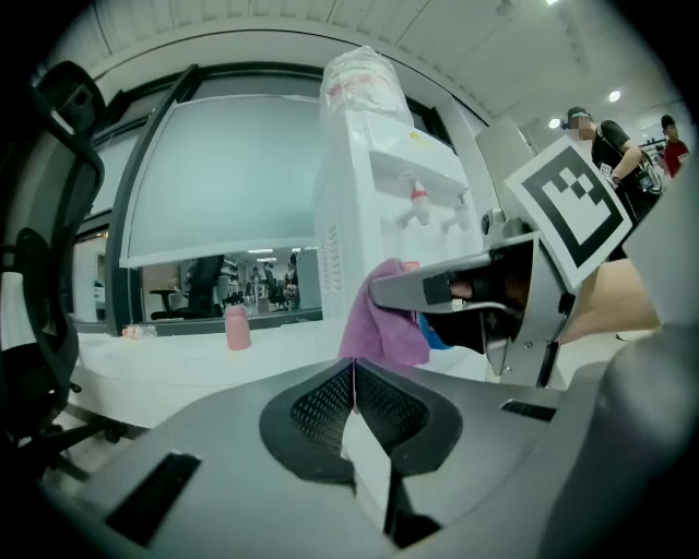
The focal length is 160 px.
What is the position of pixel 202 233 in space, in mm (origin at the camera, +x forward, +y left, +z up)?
(638, 734, 224)

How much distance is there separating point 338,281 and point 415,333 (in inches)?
6.04

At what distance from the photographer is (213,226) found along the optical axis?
2.165 ft

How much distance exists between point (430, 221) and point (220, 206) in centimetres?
94.0

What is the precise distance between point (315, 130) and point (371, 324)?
1284 mm

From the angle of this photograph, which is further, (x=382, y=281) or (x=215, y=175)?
(x=215, y=175)

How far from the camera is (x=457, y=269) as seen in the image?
3.54 inches

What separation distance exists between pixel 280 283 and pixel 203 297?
2.586 ft

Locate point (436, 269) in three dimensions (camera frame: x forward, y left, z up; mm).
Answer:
(99, -55, 6)

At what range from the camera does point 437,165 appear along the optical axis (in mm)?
248

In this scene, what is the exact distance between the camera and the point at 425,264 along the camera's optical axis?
262mm

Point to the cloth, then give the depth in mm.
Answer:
(381, 322), 150 mm

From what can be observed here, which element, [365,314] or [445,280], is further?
[365,314]

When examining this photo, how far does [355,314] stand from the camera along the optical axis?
0.166 metres

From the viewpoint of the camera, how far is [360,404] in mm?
96

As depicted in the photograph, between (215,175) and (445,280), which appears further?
(215,175)

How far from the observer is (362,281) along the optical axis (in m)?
0.193

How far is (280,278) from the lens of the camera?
92.5 cm
